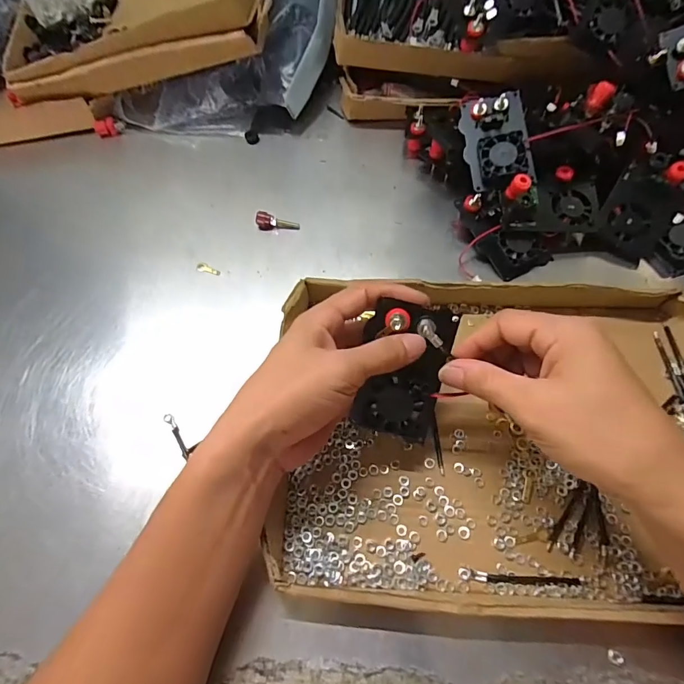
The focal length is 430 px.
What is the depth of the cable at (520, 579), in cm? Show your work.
Opposite edges: (458, 574), (581, 584)
Actual size ≈ 7.8 cm
Apparent size = sqrt((581 - 458)^2 + (584 - 574)^2) = 123 px
Distance from the camera = focal length * actual size / apparent size = 430 * 7.8 / 123 = 27.3 cm
